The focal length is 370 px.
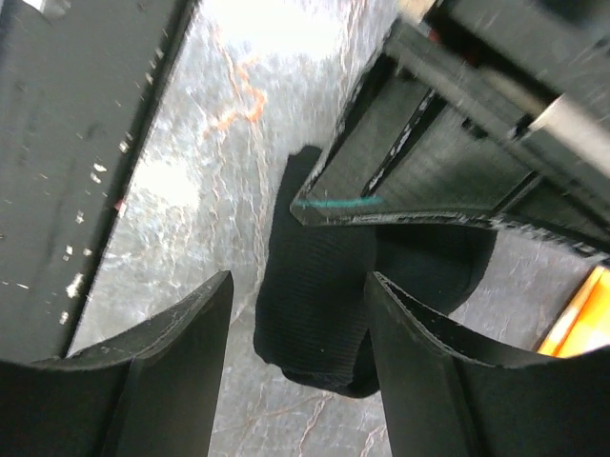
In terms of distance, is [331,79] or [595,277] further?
[595,277]

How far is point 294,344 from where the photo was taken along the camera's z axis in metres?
0.162

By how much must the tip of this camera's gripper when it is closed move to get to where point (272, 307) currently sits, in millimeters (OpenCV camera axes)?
(-12, 14, 17)

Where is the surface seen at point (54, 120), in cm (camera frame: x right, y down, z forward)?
(-10.8, -4.8, 16.1)

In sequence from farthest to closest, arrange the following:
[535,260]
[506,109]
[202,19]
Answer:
[535,260]
[202,19]
[506,109]

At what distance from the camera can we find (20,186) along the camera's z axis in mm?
165

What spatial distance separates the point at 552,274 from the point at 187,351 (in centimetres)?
21.2

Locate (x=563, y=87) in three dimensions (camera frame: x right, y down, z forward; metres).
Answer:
(0.058, -0.031, 0.081)

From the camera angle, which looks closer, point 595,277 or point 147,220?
point 147,220

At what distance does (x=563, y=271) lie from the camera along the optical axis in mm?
213

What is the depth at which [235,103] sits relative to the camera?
170 millimetres

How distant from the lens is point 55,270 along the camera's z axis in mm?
176

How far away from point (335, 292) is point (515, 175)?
0.085 meters

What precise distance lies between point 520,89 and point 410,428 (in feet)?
0.290

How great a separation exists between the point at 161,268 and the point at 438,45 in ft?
0.498

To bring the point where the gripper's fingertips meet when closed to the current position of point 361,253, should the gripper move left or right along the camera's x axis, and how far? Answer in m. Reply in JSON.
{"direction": "right", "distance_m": 0.028}

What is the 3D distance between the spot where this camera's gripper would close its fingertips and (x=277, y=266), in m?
0.021

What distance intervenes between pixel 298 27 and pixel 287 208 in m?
0.082

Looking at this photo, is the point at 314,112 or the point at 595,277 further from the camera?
the point at 595,277

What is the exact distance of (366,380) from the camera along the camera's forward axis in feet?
0.608

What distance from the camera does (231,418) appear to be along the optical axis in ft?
0.682

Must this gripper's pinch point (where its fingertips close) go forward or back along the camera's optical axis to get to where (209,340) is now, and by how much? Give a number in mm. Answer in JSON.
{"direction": "back", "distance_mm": 40}

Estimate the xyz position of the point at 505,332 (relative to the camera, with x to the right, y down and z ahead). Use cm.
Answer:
(11.9, 6.1, 21.8)

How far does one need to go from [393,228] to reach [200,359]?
112 millimetres

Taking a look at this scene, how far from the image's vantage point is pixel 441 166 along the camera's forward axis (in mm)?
121

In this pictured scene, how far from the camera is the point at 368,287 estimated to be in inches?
5.61

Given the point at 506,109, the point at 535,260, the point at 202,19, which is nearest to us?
the point at 506,109
